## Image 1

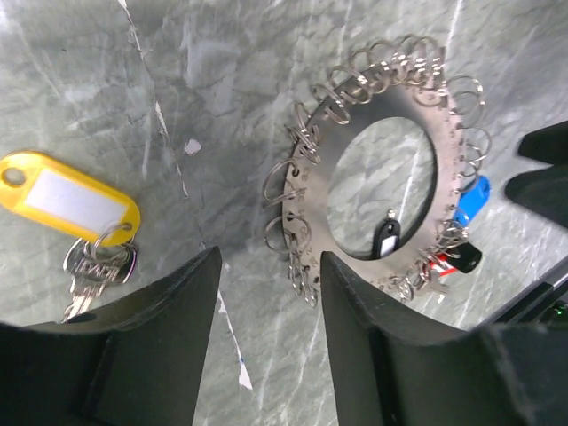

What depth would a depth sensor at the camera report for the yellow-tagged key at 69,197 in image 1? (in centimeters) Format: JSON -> {"value_cm": 12.3}
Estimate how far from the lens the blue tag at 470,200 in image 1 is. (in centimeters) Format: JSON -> {"value_cm": 24.9}
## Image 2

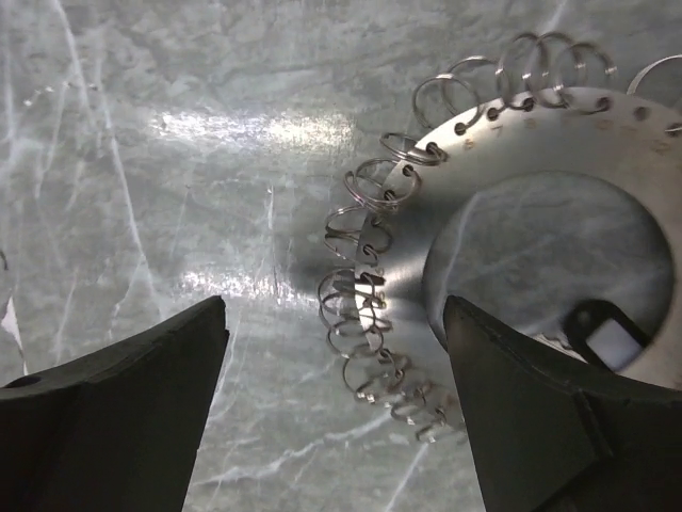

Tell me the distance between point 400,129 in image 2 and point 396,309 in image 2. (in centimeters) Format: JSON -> {"value_cm": 7.1}
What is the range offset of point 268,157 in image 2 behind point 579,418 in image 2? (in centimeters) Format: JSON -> {"value_cm": 10.2}
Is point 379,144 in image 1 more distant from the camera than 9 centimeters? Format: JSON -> {"value": true}
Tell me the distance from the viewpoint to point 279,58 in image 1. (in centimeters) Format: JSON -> {"value_cm": 14.9}
